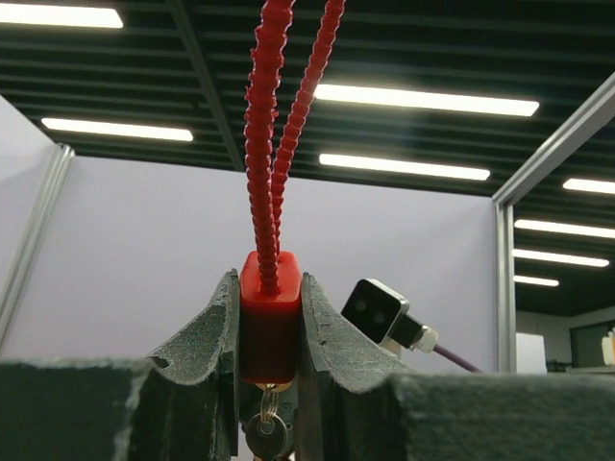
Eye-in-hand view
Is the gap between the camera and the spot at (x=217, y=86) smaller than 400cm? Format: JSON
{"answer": true}
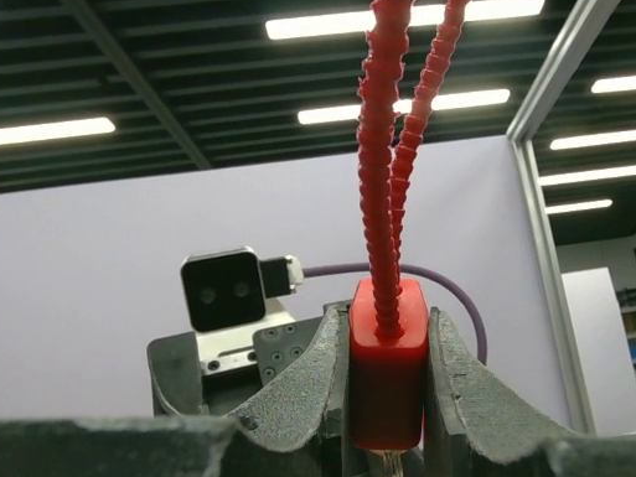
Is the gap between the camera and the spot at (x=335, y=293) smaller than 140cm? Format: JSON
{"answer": true}
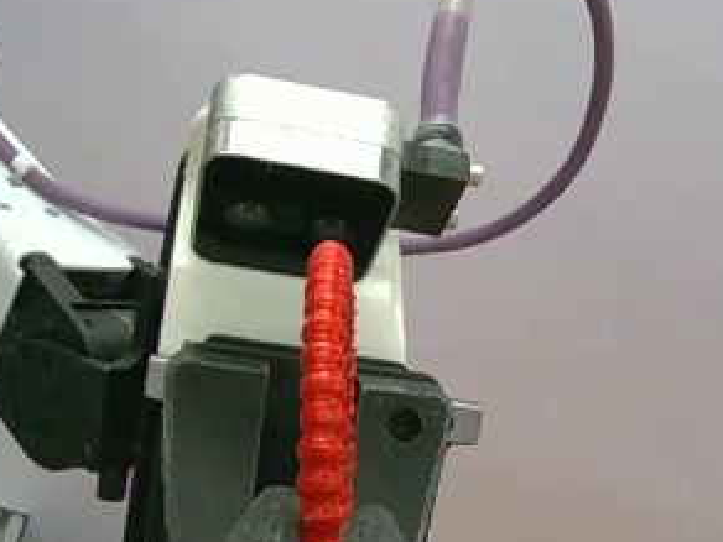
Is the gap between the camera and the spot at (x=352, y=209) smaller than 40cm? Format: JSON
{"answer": true}
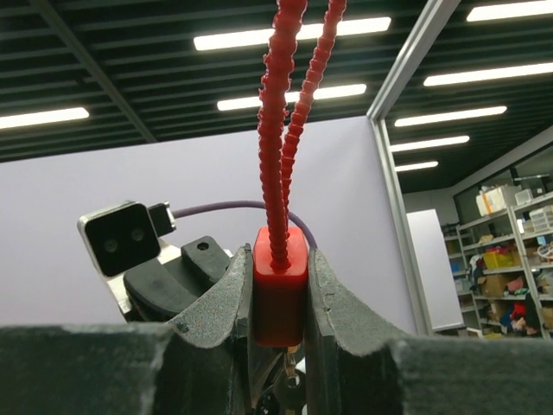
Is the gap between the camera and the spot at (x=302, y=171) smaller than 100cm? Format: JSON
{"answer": true}
